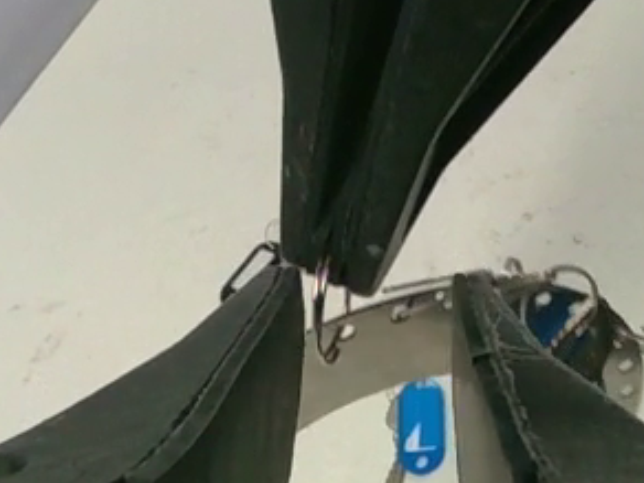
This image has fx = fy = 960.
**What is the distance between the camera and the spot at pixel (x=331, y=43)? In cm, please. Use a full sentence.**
The spot at pixel (x=331, y=43) appears at a camera distance of 14.2 centimeters.

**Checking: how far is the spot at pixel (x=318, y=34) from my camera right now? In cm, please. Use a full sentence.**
The spot at pixel (x=318, y=34) sits 14.1 centimeters from the camera.

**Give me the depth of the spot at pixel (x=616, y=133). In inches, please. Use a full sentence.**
Relative to the camera, the spot at pixel (x=616, y=133) sits at a depth of 20.7 inches.

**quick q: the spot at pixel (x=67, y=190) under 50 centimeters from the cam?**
no

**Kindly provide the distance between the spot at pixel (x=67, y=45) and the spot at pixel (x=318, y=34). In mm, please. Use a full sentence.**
The vector from the spot at pixel (x=67, y=45) to the spot at pixel (x=318, y=34) has a length of 777 millimeters.

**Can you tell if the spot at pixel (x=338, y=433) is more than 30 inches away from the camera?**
no

